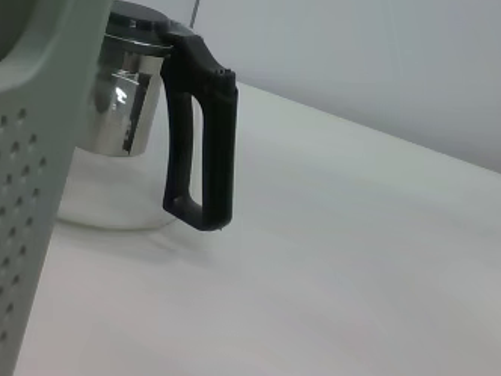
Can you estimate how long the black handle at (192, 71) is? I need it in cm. 10.7 centimeters
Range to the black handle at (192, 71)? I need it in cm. 49.7 centimeters
